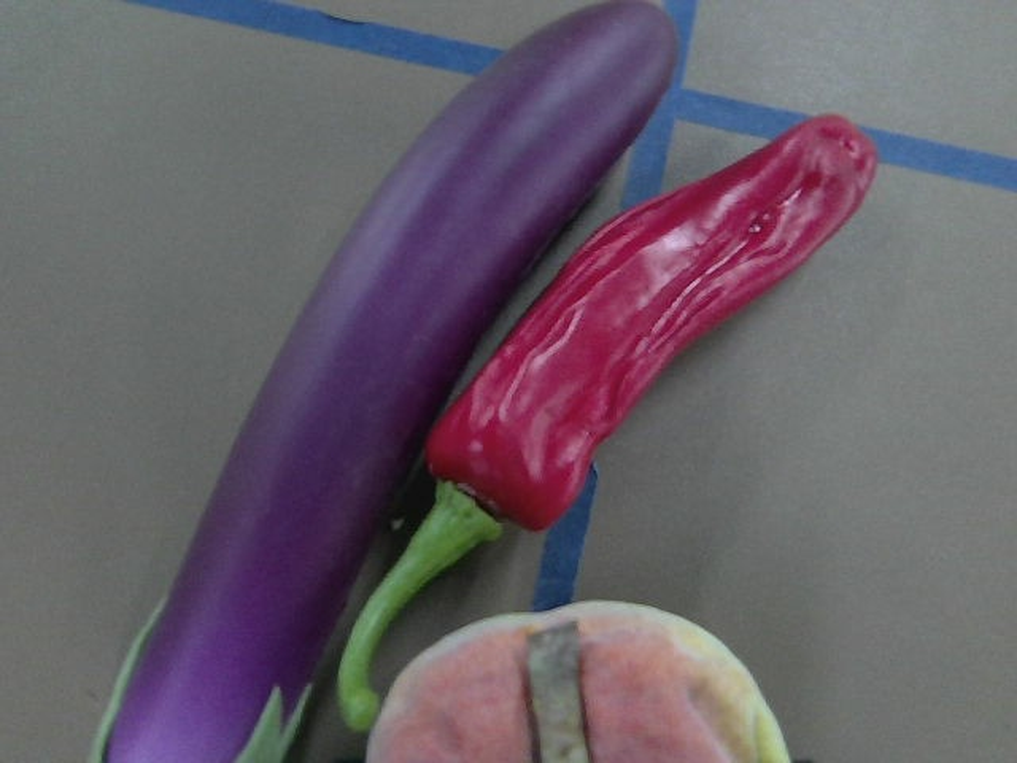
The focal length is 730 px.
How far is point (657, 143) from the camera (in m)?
0.209
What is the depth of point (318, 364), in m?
0.158
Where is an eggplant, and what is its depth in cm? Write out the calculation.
Pixel: (479, 197)
Edge pixels: (289, 334), (434, 417)
Apparent size = √((434 − 289)² + (417 − 334)²) = 167 px
Real size ≈ 3.8 cm
Depth = focal length × real size / apparent size = 730 × 3.8 / 167 = 16.6 cm
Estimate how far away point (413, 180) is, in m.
0.169
